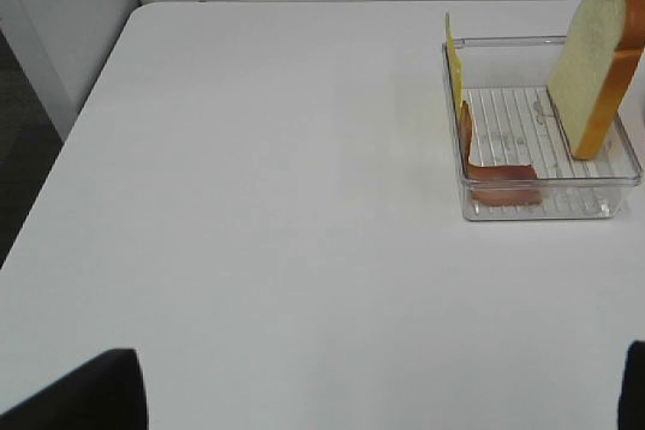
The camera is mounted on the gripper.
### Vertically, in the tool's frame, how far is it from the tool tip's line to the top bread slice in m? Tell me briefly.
Just 0.054 m up.

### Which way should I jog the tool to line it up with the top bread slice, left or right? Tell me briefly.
Right.

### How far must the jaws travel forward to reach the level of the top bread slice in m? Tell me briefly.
Something like 0.373 m.

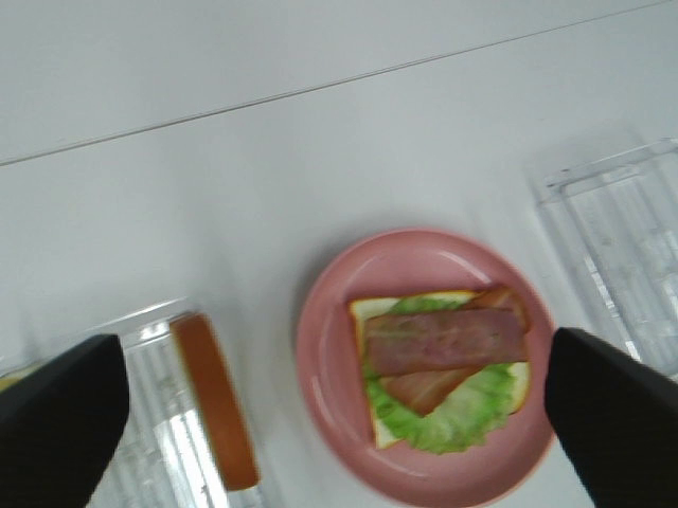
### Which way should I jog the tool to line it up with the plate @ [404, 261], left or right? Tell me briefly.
Right.

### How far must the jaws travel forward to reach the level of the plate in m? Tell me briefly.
Something like 0.292 m.

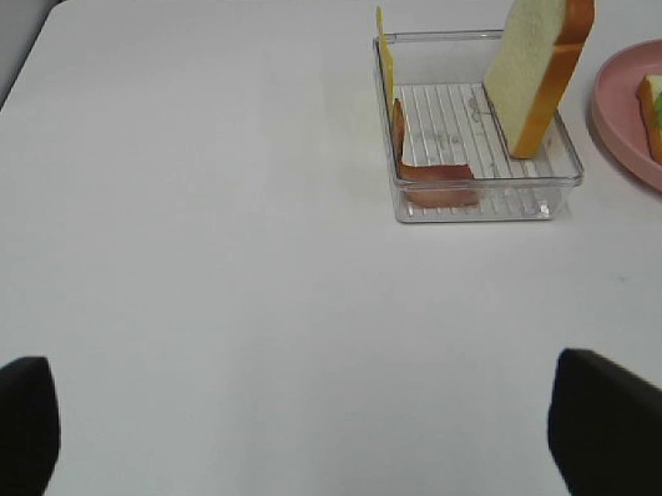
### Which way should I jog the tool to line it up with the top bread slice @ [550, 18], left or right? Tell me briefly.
Right.

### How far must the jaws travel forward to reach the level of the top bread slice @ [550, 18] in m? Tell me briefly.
Something like 0.371 m.

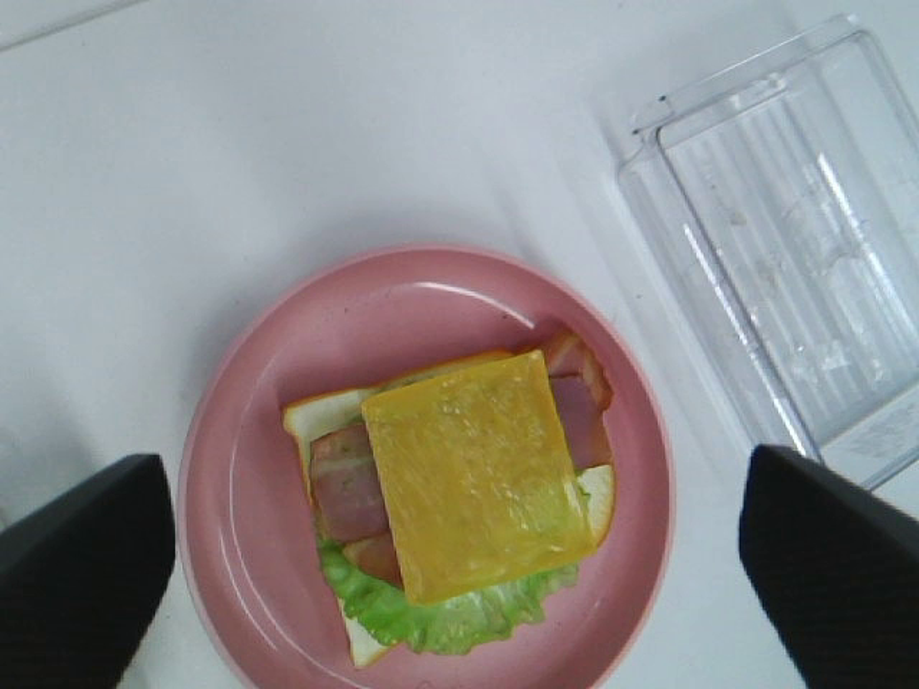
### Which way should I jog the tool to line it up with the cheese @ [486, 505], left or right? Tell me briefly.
Right.

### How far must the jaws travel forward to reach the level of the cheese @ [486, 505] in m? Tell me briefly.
Something like 0.147 m.

